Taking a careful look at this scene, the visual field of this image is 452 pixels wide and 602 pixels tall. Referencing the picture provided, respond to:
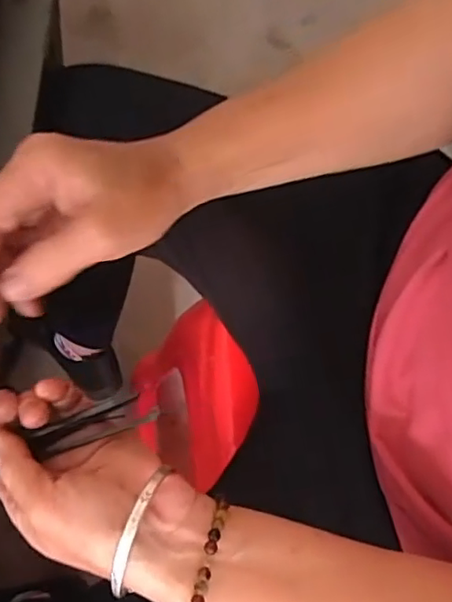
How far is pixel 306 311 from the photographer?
0.473 metres

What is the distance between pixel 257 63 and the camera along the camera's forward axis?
1254mm

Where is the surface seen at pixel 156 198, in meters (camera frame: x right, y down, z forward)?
(-0.035, -0.047, 0.303)

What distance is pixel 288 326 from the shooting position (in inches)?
18.66

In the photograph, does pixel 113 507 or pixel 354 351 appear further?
pixel 354 351

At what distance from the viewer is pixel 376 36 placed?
1.173 ft

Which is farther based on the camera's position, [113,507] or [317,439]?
[317,439]

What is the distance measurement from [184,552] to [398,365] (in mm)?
165

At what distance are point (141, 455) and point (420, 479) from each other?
0.159 m

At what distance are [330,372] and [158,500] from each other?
0.751 ft

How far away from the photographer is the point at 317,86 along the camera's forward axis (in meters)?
0.350

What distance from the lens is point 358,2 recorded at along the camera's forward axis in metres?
1.322

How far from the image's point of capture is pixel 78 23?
114.9cm

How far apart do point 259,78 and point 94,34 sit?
31.5cm

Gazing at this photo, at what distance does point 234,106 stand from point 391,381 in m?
0.172

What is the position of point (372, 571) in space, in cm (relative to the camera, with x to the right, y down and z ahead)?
(6.6, 12.6, 28.1)

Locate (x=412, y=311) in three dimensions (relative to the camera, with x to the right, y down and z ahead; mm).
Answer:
(98, 10, 359)

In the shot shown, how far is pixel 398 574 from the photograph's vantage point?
0.934 feet

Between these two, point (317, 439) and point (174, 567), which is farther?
point (317, 439)

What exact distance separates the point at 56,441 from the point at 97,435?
0.023 metres

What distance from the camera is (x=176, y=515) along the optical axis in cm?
26.7
